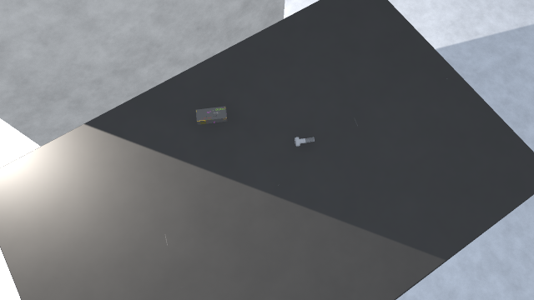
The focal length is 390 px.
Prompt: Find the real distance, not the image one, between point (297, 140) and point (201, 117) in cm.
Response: 16.6

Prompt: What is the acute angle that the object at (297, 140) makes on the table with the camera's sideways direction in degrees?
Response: 9

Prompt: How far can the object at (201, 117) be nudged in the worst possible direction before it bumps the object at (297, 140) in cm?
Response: 11.9

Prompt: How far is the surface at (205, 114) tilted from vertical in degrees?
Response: 90

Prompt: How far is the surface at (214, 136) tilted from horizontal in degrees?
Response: 0

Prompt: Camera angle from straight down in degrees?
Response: 21

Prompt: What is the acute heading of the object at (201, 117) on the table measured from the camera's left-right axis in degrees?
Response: 8

